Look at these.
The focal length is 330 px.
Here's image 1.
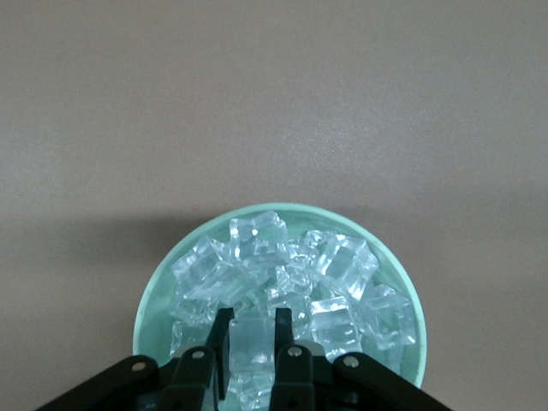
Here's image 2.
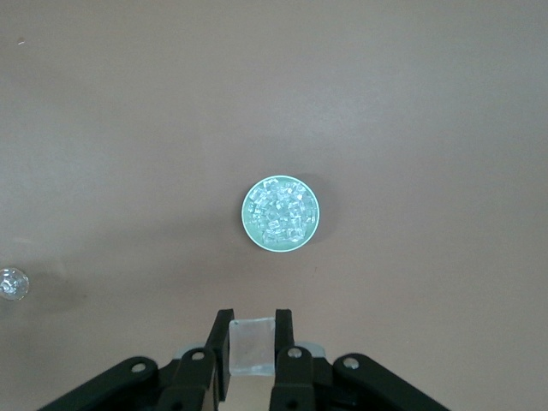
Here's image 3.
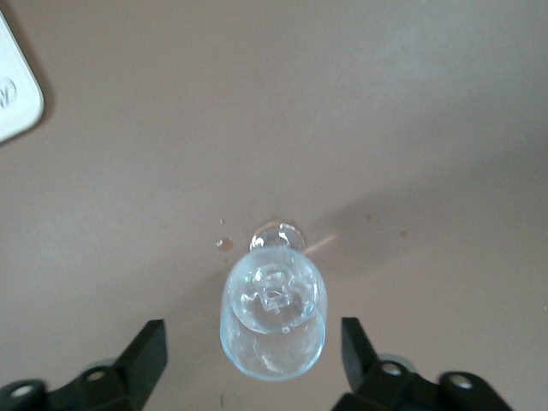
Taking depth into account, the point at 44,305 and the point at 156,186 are two hundred eleven millimetres apart.
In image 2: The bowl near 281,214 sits five hundred eighty-nine millimetres from the camera.
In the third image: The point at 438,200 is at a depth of three hundred seventy-eight millimetres.
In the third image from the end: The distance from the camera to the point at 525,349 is two hundred six millimetres.
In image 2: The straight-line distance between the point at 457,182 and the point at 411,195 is eighty-eight millimetres.
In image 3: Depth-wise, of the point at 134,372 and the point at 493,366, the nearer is the point at 134,372.
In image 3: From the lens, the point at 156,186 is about three hundred eighty-seven millimetres away.
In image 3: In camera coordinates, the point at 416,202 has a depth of three hundred seventy-nine millimetres.
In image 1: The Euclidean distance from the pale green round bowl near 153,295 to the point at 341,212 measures one hundred fourteen millimetres.
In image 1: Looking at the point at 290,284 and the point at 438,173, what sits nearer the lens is the point at 290,284.
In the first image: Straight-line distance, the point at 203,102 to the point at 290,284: one hundred seventeen millimetres.
